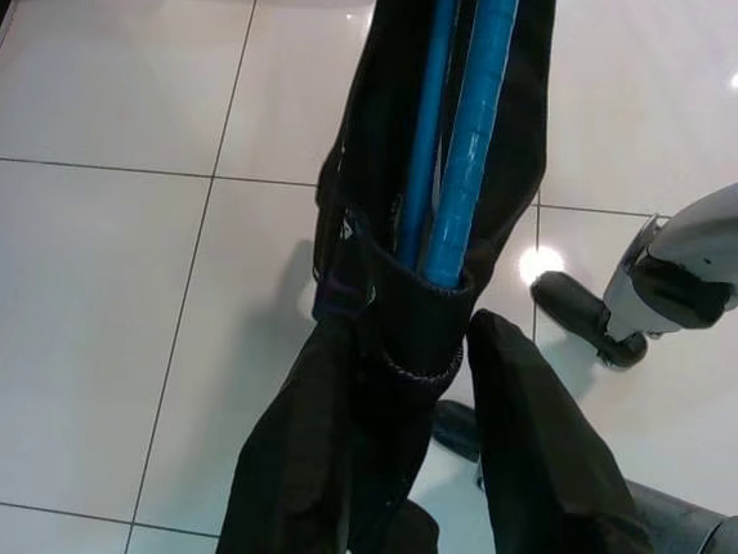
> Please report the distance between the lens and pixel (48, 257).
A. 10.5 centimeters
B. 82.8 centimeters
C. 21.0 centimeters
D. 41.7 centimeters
B.
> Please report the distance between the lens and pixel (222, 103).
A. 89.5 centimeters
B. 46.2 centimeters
A.
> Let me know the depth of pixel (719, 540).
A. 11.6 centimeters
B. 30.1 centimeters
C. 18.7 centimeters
B.
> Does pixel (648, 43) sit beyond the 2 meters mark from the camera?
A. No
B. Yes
A.
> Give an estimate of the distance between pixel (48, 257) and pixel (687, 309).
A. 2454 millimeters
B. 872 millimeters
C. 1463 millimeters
B.
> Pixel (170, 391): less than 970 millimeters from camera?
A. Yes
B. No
A.
